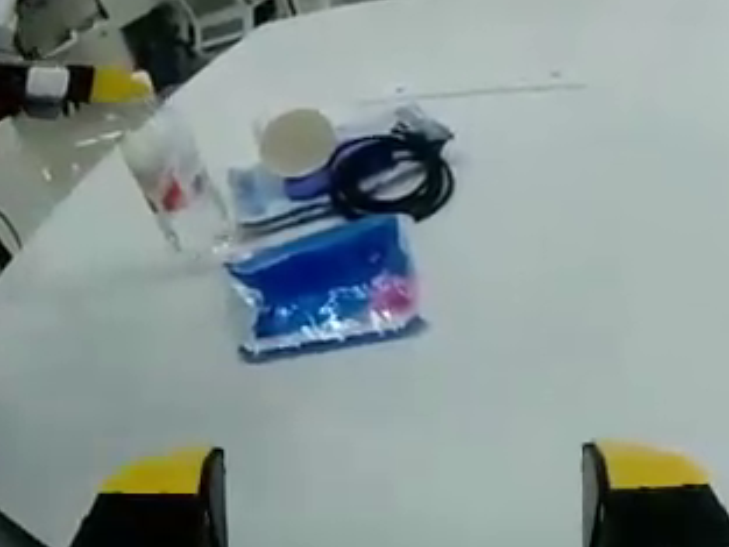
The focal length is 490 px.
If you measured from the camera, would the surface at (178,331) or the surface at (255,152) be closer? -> Should be the surface at (178,331).
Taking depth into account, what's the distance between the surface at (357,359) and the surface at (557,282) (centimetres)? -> 13 cm or so.
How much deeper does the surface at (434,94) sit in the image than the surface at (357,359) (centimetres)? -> Close to 17 cm.
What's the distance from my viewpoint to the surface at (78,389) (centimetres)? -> Estimated at 32 cm.
